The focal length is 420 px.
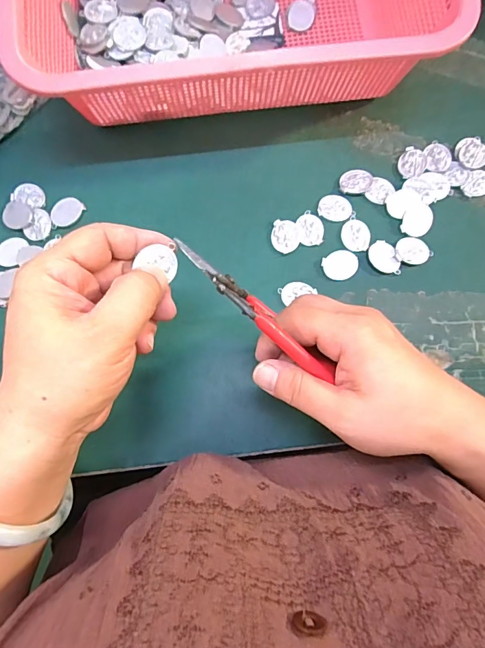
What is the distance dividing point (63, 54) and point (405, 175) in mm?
273

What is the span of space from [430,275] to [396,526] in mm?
185

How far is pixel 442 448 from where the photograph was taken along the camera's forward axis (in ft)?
0.68

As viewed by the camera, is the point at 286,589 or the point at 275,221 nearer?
the point at 286,589

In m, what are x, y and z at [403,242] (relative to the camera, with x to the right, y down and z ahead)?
(0.120, -0.060, 0.310)

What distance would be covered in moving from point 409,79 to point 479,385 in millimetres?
253

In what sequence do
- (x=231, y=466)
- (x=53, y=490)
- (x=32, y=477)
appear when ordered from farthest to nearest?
1. (x=231, y=466)
2. (x=53, y=490)
3. (x=32, y=477)

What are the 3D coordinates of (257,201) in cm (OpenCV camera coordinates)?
(1.2, -9.5, 32.3)

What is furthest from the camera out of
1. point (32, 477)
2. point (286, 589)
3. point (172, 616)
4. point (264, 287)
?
point (264, 287)

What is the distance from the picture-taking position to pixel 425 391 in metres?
0.20

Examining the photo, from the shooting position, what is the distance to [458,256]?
309 mm

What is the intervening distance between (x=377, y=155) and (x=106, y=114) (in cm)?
21.2

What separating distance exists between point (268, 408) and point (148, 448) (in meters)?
0.09

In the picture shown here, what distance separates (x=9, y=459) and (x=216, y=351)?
0.14 meters

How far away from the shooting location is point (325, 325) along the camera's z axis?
0.22 meters

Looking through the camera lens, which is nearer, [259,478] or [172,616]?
[172,616]

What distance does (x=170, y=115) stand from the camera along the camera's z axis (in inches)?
12.89

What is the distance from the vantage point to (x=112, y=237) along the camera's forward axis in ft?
0.69

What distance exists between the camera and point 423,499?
205mm

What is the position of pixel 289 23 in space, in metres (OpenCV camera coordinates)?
(0.039, -0.252, 0.351)

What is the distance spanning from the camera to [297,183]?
325 mm

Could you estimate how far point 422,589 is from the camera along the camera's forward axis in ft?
0.52

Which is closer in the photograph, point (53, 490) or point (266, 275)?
point (53, 490)
